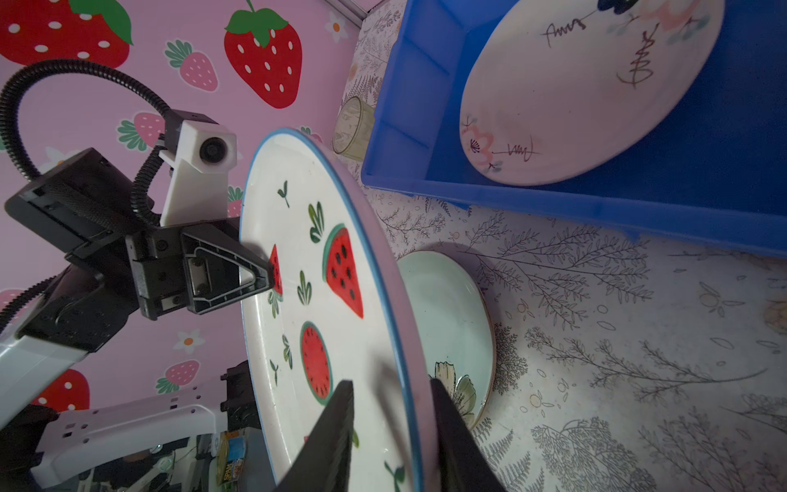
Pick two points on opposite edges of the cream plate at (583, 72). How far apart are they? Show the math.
Physical size: about 19.0 cm
Edge pixels: (463, 92), (685, 92)
Size in pixels = 685 - 463 = 222 px
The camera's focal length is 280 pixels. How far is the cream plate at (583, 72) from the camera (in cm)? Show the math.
Distance = focal length * physical size / size in pixels = 280 * 19.0 / 222 = 24.0 cm
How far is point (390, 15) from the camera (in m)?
0.562
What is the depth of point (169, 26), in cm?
53.1
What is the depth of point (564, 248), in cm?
24.0
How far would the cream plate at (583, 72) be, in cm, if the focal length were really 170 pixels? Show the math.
Distance = focal length * physical size / size in pixels = 170 * 19.0 / 222 = 14.5 cm
